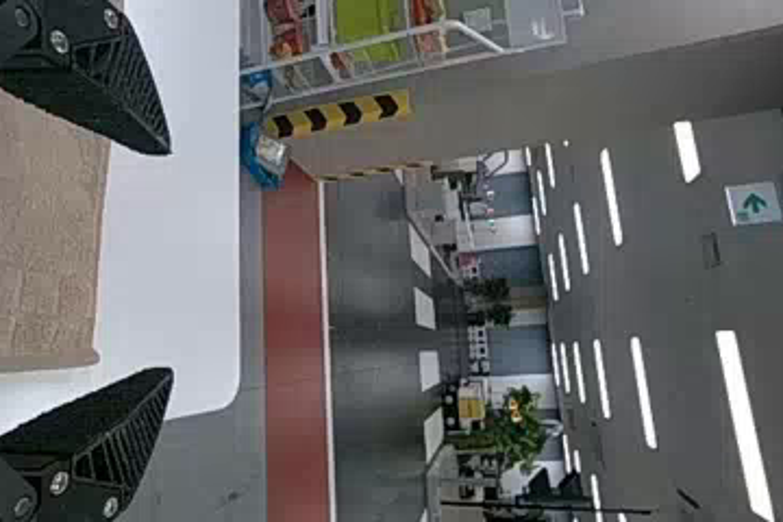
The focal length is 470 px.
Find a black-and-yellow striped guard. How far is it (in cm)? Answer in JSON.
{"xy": [342, 112], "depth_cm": 240.9}
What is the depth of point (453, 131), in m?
2.61
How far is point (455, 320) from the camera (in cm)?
1192.9
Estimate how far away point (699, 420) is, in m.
4.09
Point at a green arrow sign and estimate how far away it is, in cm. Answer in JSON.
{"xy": [753, 203], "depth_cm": 258.8}
